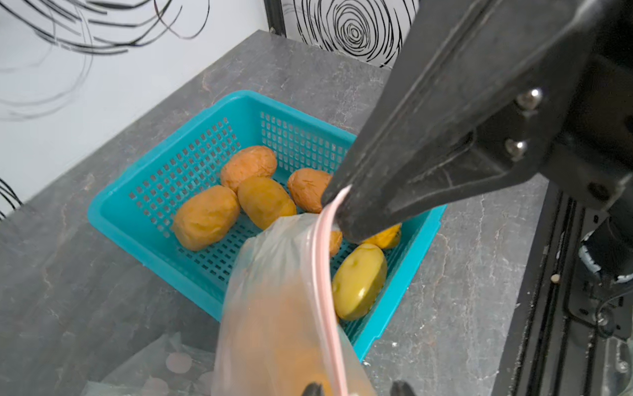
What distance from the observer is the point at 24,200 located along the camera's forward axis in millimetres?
581

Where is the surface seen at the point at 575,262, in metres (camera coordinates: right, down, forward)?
(0.341, 0.079, 0.401)

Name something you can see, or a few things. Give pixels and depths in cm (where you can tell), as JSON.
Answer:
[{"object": "basket", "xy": [170, 160], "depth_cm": 46.7}, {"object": "bag", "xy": [273, 332]}, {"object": "zip strip", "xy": [326, 279]}]

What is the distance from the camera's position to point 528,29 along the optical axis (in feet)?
0.256

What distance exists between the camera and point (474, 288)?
1.324 ft

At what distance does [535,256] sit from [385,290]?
0.847 feet

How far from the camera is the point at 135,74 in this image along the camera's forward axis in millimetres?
658

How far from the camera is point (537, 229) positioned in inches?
17.52

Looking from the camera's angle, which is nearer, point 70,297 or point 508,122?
point 508,122

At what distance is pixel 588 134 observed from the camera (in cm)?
10.2

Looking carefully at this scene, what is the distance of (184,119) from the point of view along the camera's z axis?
670 millimetres

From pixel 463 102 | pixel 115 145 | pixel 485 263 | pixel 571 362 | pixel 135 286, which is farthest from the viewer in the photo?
pixel 115 145

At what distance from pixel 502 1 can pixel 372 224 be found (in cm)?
6.6

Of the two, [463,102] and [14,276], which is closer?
[463,102]

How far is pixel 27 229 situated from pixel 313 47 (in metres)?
0.605

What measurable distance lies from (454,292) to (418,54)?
0.375 meters

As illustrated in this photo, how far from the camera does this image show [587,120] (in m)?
0.100

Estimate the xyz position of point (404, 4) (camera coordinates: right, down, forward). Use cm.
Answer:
(17.9, -36.1, 67.8)
